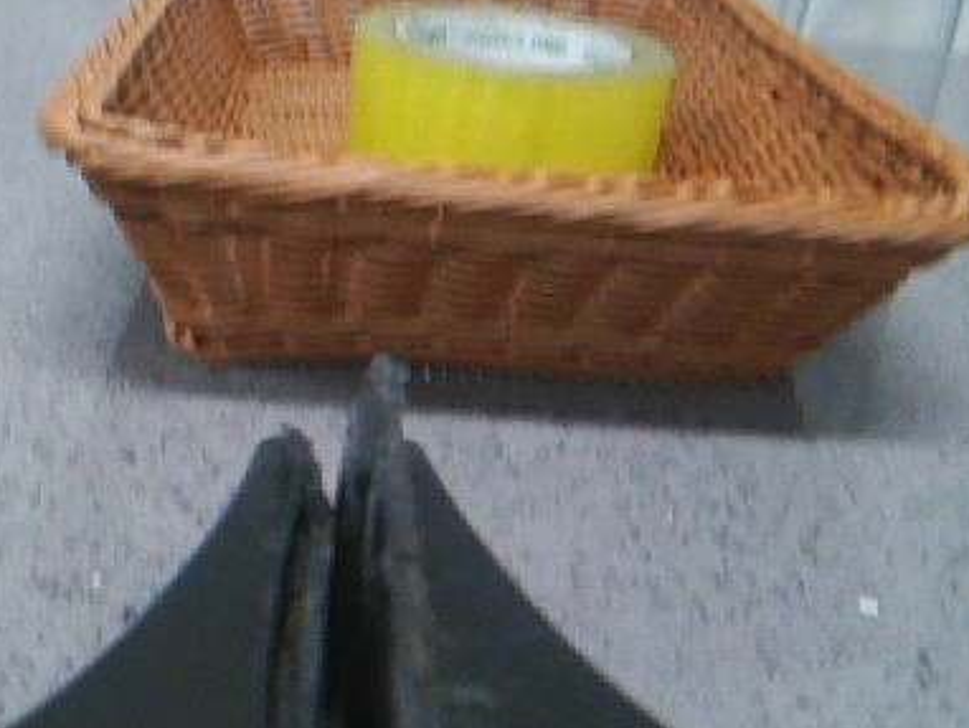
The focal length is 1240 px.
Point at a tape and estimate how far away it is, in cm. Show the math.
Location: (516, 87)
Endpoints: (352, 75), (668, 99)
Apparent span = sqrt((668 - 352)^2 + (99 - 75)^2) = 317 px
Real span ≈ 10.5 cm
Depth = focal length * real span / apparent span = 1240 * 10.5 / 317 = 41.1 cm
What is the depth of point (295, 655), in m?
0.086
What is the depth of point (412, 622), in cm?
8.3
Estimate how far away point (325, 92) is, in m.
0.557
